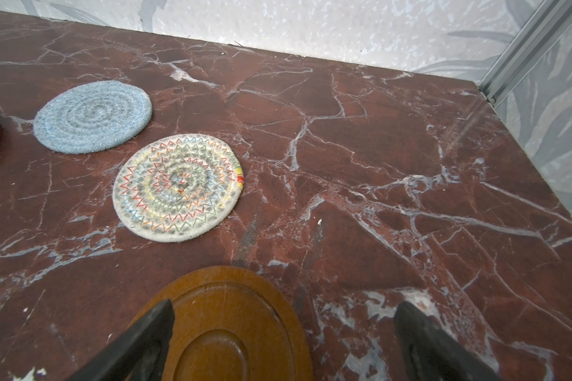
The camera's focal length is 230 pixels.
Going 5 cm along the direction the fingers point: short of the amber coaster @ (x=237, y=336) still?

no

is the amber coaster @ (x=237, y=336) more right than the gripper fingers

no

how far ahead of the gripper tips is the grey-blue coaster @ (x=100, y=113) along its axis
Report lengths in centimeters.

about 18.2 cm

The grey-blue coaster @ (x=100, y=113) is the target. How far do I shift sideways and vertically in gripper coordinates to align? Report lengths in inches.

7.3 in left / 1.7 in up

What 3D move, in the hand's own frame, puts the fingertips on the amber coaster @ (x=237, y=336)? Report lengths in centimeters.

2.4 cm left / 4.6 cm down / 1.9 cm forward

